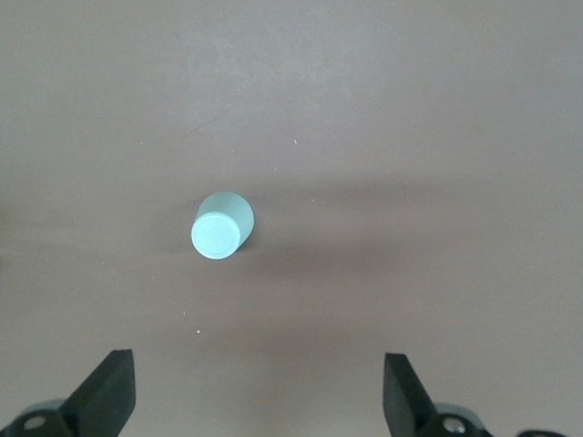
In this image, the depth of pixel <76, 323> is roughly 602 mm.
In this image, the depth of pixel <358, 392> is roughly 625 mm.
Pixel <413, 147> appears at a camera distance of 543 mm.
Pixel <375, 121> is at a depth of 536 mm.
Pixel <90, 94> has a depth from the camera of 529 mm.
